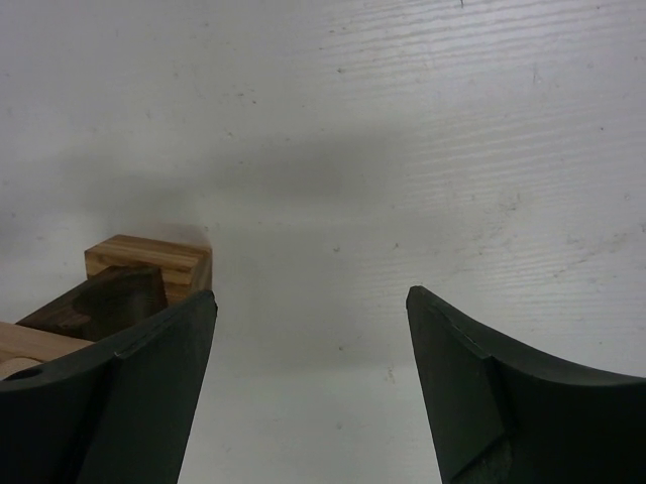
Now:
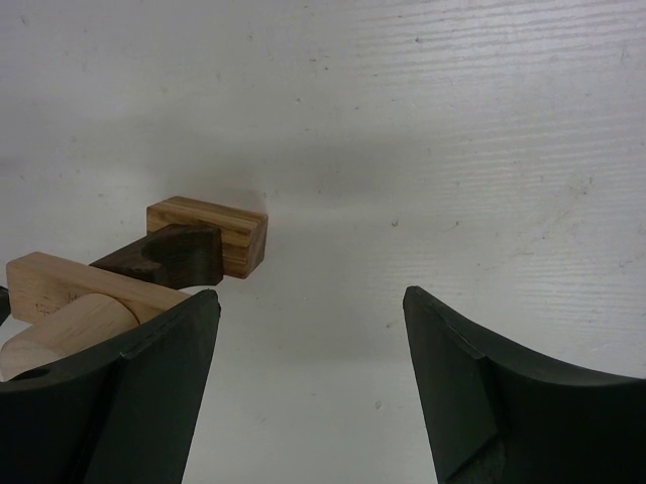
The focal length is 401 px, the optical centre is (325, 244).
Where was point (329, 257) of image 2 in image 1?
[276, 285]
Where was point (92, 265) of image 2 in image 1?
[18, 324]
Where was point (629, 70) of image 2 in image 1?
[541, 91]
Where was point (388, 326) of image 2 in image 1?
[341, 348]
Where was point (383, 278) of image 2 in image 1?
[331, 303]
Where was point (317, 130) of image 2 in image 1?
[251, 162]
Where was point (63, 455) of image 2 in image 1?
on the gripper
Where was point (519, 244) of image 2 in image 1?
[458, 261]
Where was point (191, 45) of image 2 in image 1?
[117, 85]
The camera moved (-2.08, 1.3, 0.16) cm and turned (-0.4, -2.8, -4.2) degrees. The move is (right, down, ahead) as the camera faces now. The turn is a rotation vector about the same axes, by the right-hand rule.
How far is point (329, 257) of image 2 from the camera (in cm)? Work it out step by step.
In image 1: (276, 285)
Lens distortion: small
With the camera's turn undone = (276, 285) rotated by (0.4, 2.8, 4.2) degrees = (293, 279)
Parallax in x = 293 − 329 = -36 px
Pixels from centre = 293 − 325 = -32 px
Depth = (focal length × move right − pixels from centre × move ahead) / parallax = (401 × (-2.08) − (-32) × 0.16) / (-36) = (-834.08 − (-5.12)) / (-36) = -828.96 / (-36) = 23.0 cm
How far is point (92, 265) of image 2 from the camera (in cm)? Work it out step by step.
In image 1: (18, 324)
Lens distortion: small
With the camera's turn undone = (18, 324) rotated by (0.4, 2.8, 4.2) degrees = (44, 297)
Parallax in x = 44 − 92 = -48 px
Pixels from centre = 44 − 325 = -281 px
Depth = (focal length × move right − pixels from centre × move ahead) / parallax = (401 × (-2.08) − (-281) × 0.16) / (-48) = (-834.08 − (-44.96)) / (-48) = -789.12 / (-48) = 16.4 cm
